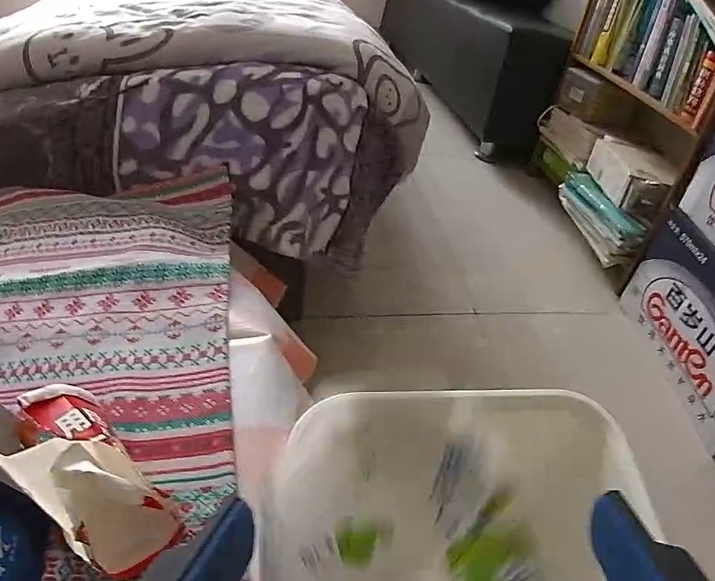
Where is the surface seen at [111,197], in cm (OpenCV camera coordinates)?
(-26.9, -11.0, 47.1)

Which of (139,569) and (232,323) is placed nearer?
(139,569)

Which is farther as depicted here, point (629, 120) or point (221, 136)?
point (629, 120)

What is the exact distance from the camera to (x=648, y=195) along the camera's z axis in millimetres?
778

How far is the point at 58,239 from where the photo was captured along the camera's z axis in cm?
38.5

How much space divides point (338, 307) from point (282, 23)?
43.2 cm

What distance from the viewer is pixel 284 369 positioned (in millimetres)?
311

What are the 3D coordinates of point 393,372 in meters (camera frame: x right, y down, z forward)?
(0.050, 0.115, 0.665)

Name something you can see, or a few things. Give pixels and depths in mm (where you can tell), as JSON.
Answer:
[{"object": "white trash bin", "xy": [620, 460], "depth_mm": 274}, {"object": "patterned bedspread", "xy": [44, 327], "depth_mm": 304}, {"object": "white paper cup", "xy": [410, 561]}]

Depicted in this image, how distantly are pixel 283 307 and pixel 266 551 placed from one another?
0.49 m

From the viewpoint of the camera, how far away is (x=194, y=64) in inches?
19.65

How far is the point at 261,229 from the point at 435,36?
1.32 m

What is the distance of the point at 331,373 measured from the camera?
0.65m

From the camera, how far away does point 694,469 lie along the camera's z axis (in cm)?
56.6

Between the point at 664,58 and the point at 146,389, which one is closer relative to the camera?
the point at 146,389

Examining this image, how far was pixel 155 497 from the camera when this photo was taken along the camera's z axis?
18.2 centimetres

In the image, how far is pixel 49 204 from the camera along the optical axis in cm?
42.6

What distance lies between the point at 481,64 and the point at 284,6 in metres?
0.72
